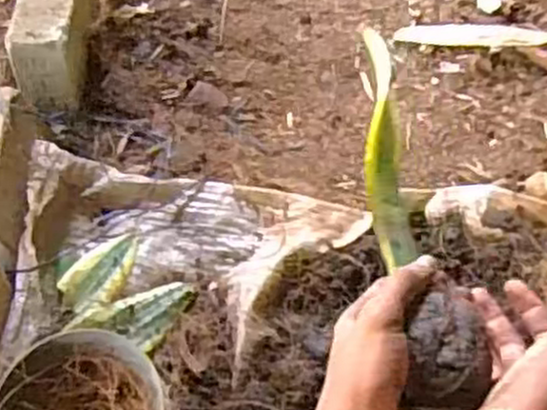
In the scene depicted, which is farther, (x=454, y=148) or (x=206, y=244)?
(x=454, y=148)

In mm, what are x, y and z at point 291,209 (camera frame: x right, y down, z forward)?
(20, 4, 929)

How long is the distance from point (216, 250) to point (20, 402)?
11.65 inches

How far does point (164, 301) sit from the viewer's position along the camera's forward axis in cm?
84.9

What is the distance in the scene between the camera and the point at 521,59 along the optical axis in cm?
108.0

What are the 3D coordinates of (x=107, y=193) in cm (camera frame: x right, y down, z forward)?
(-20.1, -1.4, 90.8)

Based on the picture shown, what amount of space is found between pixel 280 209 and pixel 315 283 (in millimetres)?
111

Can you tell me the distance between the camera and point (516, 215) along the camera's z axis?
2.982 ft

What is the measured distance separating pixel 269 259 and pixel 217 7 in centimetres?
45.4

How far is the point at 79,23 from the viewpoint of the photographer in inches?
38.12

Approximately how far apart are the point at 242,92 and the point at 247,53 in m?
0.08

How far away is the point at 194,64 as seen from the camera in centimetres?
105.7

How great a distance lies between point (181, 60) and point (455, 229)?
1.441ft

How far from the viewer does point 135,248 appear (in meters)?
0.88

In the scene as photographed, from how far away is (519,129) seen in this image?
100.8 centimetres

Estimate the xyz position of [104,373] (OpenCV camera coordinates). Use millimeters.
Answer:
(-156, 152, 705)

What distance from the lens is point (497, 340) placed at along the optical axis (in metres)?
0.54

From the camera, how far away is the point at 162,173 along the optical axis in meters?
0.95

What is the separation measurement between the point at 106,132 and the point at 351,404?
635 mm

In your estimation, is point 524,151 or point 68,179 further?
point 524,151
